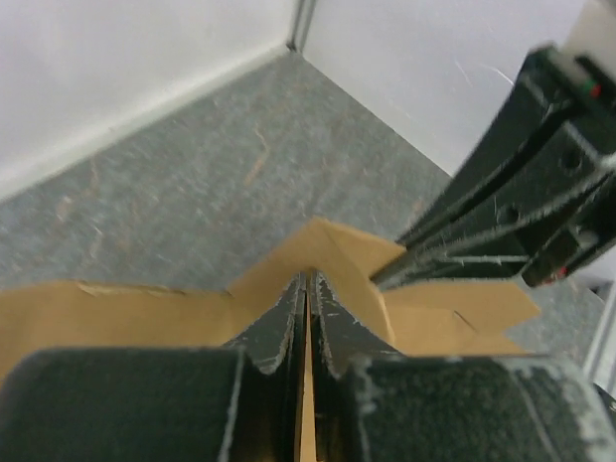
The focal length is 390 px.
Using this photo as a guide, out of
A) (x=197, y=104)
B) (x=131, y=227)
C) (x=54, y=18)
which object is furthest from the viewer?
(x=197, y=104)

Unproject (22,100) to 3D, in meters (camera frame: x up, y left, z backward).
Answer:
(0.148, 0.324, -0.442)

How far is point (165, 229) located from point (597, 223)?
1.503 feet

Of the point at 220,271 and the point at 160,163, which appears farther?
the point at 160,163

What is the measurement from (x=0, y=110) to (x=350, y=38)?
54.1 cm

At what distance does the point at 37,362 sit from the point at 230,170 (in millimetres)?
552

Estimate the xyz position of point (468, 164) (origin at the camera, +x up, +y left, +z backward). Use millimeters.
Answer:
(30, -73, -176)

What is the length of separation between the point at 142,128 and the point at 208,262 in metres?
0.234

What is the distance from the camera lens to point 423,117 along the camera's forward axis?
0.694m

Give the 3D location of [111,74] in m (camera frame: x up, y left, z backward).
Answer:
(0.205, 0.257, -0.509)

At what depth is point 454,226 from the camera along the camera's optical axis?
178mm

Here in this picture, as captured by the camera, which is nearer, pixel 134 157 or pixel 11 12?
pixel 11 12

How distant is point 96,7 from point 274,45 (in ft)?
1.177

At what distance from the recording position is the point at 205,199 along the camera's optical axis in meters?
0.537

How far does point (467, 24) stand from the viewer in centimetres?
56.0

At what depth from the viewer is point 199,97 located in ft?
2.047

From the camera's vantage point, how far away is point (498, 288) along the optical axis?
12.24 inches

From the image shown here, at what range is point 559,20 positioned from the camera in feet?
1.595

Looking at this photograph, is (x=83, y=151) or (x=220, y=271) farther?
(x=83, y=151)

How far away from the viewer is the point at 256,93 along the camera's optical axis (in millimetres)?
659

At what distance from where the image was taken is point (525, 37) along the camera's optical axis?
0.521 meters

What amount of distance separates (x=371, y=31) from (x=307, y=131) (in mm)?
211

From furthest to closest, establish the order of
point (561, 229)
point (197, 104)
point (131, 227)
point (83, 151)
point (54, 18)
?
point (197, 104) > point (83, 151) > point (131, 227) > point (54, 18) > point (561, 229)
